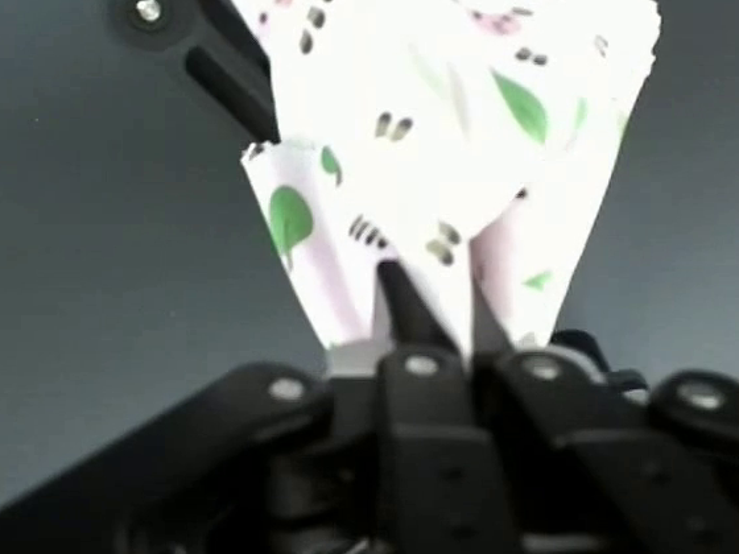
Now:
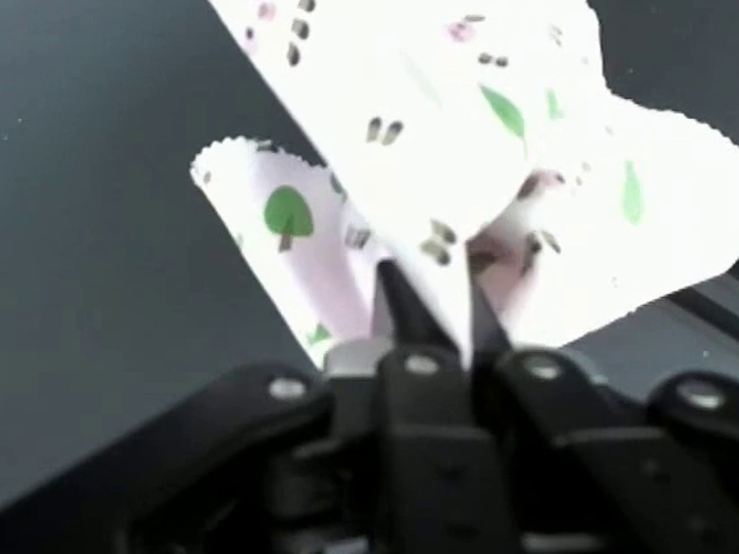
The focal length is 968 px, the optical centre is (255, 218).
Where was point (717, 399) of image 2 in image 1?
on the gripper
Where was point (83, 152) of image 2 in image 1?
out of view
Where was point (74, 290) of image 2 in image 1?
out of view
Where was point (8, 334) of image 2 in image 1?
out of view
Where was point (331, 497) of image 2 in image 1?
on the gripper
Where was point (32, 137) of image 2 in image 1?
out of view
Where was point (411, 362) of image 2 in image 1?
on the gripper
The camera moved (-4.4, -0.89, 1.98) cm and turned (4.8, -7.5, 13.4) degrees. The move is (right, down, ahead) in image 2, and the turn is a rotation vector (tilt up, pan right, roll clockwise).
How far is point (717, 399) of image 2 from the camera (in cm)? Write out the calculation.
Match in image 1: it moves with the camera, so can't triangulate
Depth by eye ≈ 12.0 cm
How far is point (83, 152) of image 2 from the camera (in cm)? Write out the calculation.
Match in image 1: out of view, so can't triangulate
Depth by eye ≈ 47.8 cm
